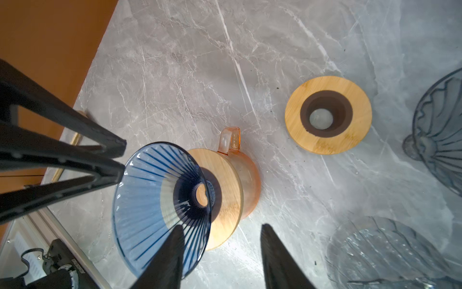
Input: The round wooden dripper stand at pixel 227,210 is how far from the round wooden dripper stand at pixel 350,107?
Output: 19.1cm
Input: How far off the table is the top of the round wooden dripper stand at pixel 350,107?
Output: 2.7cm
